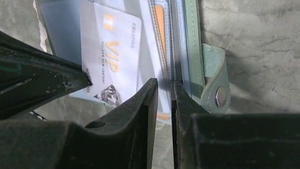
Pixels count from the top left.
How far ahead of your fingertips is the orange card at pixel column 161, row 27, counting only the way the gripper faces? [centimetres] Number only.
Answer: 2.0
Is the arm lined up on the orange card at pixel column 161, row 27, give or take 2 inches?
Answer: Yes.
